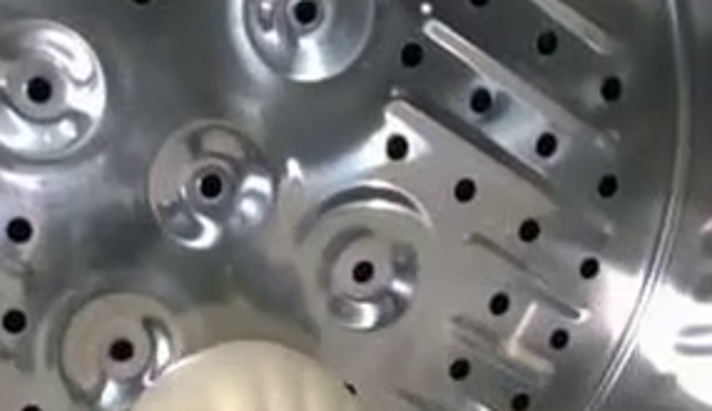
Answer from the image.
the spot at pixel (x=665, y=384) depth (from camera):
9.6 in
the spot at pixel (x=6, y=85) depth (from camera):
7.9 in
the spot at pixel (x=85, y=93) camera depth:
8.1 in
